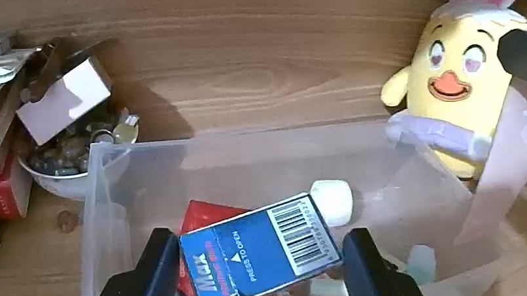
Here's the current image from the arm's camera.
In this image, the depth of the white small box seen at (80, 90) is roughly 281 mm.
